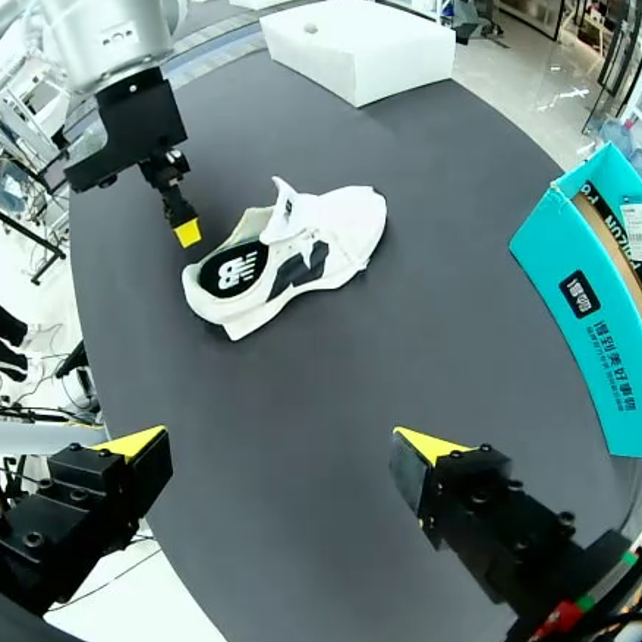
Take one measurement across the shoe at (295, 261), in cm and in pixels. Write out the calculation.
True size ≈ 14.1 cm
Edges: (245, 211), (325, 290)
Apparent size = √((325 − 245)² + (290 − 211)²) = 112 px
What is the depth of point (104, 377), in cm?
45.3
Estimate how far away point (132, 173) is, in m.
0.587
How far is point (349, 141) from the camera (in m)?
0.475
